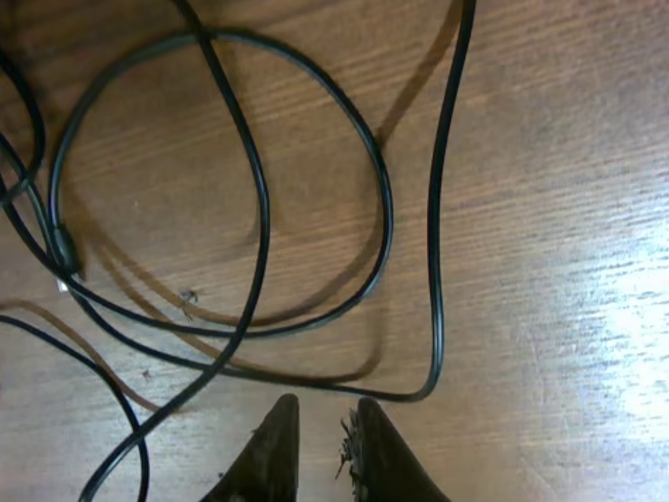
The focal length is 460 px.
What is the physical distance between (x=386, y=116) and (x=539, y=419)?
0.134 m

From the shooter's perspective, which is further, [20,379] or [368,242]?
[20,379]

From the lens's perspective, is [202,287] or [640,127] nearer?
[640,127]

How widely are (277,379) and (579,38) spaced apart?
0.164 m

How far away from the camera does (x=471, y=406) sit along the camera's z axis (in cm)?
18.7

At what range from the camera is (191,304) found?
19.0cm

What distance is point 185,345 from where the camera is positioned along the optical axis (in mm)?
199

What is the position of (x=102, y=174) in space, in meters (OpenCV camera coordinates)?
(-0.088, -0.029, 0.173)

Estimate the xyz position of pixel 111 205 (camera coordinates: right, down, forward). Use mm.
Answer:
(-87, -18, 178)

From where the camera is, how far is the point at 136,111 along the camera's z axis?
161mm

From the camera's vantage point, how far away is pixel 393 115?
0.485 feet

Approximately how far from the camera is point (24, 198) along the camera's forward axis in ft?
0.600

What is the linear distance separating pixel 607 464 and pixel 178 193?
203 millimetres

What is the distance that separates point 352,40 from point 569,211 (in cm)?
8.9

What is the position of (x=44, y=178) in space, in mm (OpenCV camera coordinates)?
(-113, -28, 177)

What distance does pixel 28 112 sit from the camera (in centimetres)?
16.5

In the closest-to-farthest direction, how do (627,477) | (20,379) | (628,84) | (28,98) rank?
(628,84)
(28,98)
(627,477)
(20,379)

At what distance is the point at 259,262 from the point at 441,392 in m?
0.090

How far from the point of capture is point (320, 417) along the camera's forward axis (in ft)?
0.663

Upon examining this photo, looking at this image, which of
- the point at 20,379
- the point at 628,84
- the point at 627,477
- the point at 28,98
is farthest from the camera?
the point at 20,379

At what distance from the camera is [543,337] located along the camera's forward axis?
17.0 cm

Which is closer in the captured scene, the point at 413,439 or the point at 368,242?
the point at 368,242

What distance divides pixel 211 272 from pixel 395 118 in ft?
0.302
